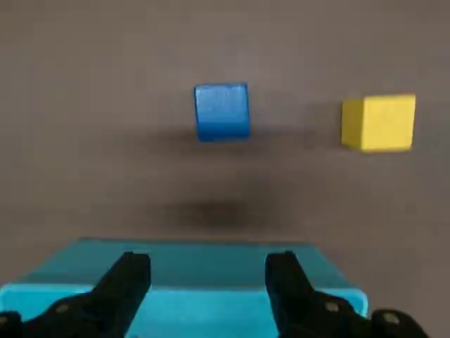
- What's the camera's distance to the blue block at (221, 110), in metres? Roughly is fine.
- It's 0.25m away.
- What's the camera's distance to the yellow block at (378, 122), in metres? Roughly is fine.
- It's 0.25m away.
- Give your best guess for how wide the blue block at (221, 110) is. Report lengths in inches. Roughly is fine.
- Something like 2in.
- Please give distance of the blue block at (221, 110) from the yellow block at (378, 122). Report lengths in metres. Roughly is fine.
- I get 0.15m.
